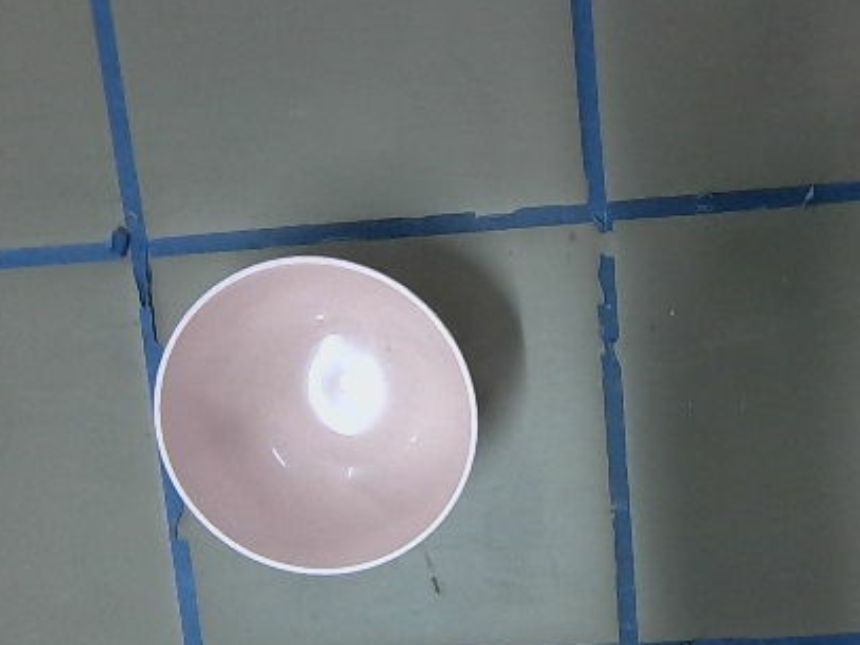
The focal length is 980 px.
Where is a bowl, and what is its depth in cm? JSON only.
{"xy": [318, 417], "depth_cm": 51.2}
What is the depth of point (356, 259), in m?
0.50
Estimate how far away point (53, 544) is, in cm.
53.9
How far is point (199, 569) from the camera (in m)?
0.54
